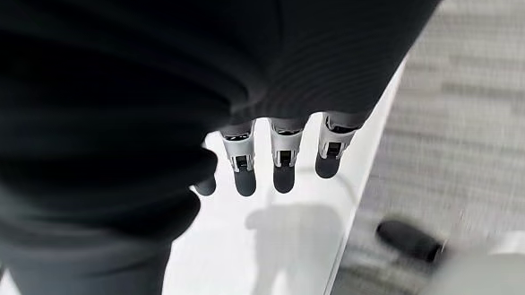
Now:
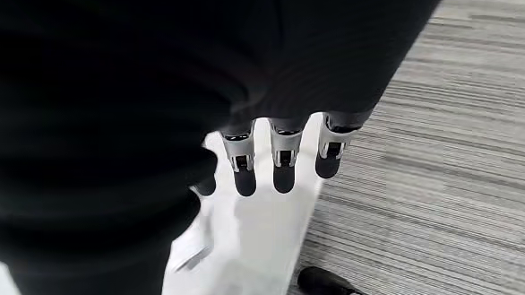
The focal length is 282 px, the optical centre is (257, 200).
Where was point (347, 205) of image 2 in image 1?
[406, 138]
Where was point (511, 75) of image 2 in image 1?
out of view
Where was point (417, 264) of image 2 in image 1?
[483, 189]
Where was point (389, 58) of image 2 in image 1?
on the gripper
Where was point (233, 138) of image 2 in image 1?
on the gripper
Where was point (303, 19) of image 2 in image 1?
on the gripper
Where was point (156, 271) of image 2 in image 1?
on the gripper
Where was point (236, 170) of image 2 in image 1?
on the gripper
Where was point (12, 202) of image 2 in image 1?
on the gripper
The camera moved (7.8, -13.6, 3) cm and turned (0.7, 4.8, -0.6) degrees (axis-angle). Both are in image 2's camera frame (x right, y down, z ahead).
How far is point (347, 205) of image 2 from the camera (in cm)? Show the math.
Match in image 1: (406, 138)
Lens distortion: small
Corrected for the turn = (406, 138) rotated by (-0.7, -4.8, 0.6) degrees = (377, 145)
Shift in y = 145 - 205 = -60 px
Pixels from centre = 145 - 200 = -55 px
Depth = (focal length × move down - pixels from centre × move ahead) / shift = (282 × (-13.6) - (-55) × 3) / (-60) = (-3835.2 - (-165)) / (-60) = -3670.2 / (-60) = 61.2 cm
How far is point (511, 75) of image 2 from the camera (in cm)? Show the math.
Match in image 1: out of view, so can't triangulate
Depth by eye ≈ 59.5 cm
